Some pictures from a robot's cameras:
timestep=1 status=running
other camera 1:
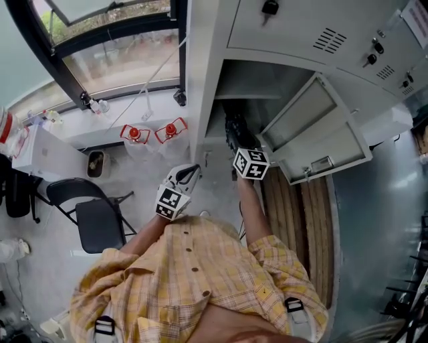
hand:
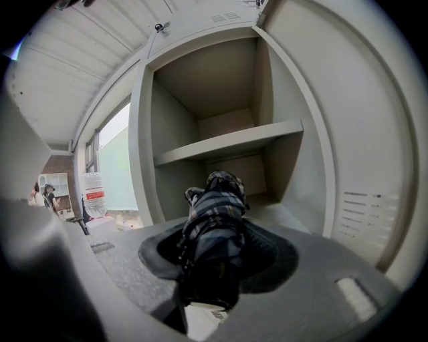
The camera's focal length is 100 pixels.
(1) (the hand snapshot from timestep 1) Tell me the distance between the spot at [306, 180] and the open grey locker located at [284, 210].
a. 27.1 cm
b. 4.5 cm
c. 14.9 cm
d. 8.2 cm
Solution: c
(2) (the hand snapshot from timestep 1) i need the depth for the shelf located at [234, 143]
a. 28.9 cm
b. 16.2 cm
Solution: b
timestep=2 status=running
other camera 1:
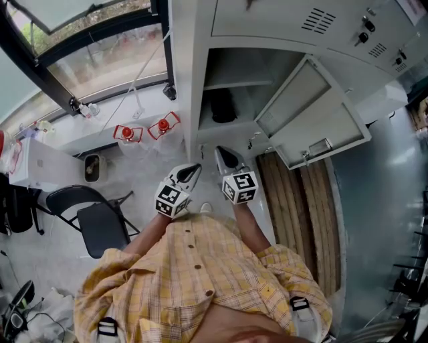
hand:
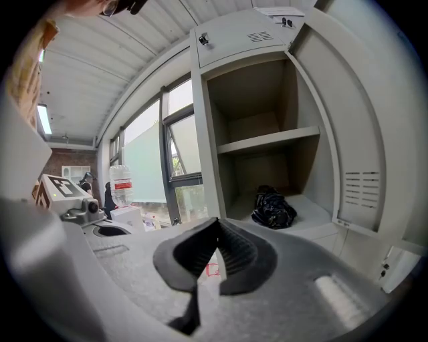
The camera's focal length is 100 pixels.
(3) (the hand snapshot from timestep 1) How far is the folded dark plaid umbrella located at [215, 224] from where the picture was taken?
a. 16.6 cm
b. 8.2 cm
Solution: b
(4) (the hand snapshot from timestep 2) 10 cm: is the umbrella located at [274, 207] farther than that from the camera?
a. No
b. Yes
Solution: b
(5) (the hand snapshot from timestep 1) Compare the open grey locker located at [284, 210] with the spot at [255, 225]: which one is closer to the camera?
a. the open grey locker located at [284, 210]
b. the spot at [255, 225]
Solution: b
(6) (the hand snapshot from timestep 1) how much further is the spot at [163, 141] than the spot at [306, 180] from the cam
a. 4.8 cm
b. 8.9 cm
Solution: b
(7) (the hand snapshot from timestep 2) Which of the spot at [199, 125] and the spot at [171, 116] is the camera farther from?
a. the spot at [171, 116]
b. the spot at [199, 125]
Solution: a
